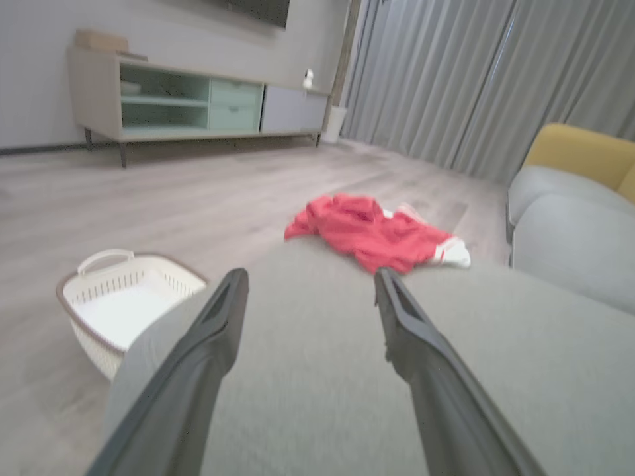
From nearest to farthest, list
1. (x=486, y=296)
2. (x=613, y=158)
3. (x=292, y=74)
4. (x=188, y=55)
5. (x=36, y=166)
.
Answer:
(x=486, y=296), (x=36, y=166), (x=188, y=55), (x=613, y=158), (x=292, y=74)

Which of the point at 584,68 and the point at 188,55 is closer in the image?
the point at 188,55

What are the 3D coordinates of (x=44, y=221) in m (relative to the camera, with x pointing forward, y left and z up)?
(1.045, 0.922, 0.056)

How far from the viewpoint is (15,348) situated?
610 mm

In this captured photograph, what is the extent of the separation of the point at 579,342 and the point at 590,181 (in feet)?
7.999

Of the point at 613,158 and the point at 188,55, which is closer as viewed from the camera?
the point at 188,55

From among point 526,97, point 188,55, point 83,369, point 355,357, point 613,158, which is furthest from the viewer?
point 526,97

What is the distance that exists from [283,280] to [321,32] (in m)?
3.303

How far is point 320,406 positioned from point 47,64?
2021 mm

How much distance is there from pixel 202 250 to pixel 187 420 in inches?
43.35

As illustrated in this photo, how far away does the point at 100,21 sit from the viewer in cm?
158.7

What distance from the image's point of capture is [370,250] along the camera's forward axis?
419 mm

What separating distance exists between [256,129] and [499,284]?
85.20 inches

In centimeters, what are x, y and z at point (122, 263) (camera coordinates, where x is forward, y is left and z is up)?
(70.8, 43.8, -5.7)

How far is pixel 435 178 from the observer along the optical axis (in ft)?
9.964

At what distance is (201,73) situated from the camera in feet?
5.784

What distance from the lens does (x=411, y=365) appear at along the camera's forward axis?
7.7 centimetres

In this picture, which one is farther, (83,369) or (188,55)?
(188,55)

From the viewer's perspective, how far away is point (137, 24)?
5.685ft

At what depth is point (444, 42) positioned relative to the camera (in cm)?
340.1

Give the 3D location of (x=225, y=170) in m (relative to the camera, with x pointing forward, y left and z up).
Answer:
(1.938, 0.548, 0.405)

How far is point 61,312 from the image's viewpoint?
723mm

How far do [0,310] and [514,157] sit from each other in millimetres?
3979
